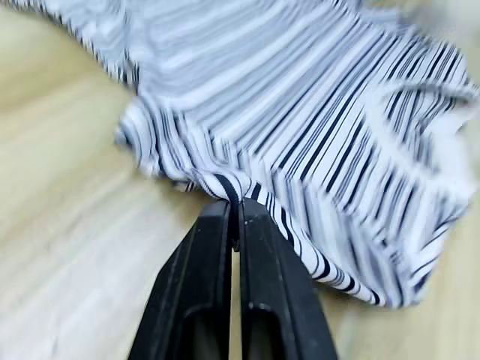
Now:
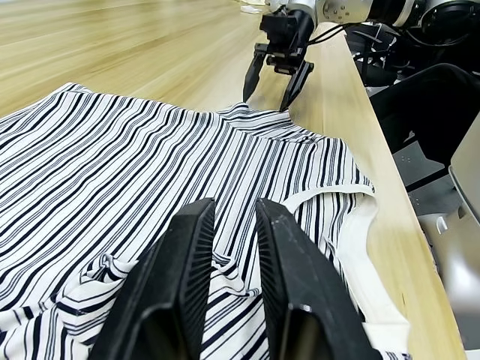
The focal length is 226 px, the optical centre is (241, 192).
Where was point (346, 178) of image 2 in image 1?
[453, 81]
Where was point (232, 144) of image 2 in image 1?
[344, 21]
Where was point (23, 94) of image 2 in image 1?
out of view
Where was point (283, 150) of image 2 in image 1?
[393, 43]
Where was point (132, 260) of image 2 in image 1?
[248, 72]
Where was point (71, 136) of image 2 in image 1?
out of view
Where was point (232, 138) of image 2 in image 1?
[345, 16]
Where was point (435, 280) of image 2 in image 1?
out of view
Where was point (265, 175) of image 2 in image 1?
[371, 55]
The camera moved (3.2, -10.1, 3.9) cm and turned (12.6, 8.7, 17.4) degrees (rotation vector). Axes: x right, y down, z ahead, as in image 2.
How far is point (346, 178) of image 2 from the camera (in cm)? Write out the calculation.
Same point in image 1: (453, 81)
Lens distortion: small
Corrected for the turn = (453, 81) rotated by (-12.6, -8.7, -17.4) degrees = (354, 103)
Parallax in y = 103 - 178 = -75 px
Pixels from centre = 103 - 192 = -89 px
Depth = (focal length · move down - pixels from centre · move ahead) / parallax = (226 · (-10.1) - (-89) · 3.9) / (-75) = (-2282.6 - (-347.1)) / (-75) = -1935.5 / (-75) = 25.8 cm
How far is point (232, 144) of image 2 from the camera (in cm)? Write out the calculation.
Same point in image 1: (344, 21)
Lens distortion: small
Corrected for the turn = (344, 21) rotated by (-12.6, -8.7, -17.4) degrees = (256, 79)
Parallax in y = 79 - 144 = -65 px
Pixels from centre = 79 - 192 = -113 px
Depth = (focal length · move down - pixels from centre · move ahead) / parallax = (226 · (-10.1) - (-113) · 3.9) / (-65) = (-2282.6 - (-440.7)) / (-65) = -1841.9 / (-65) = 28.3 cm
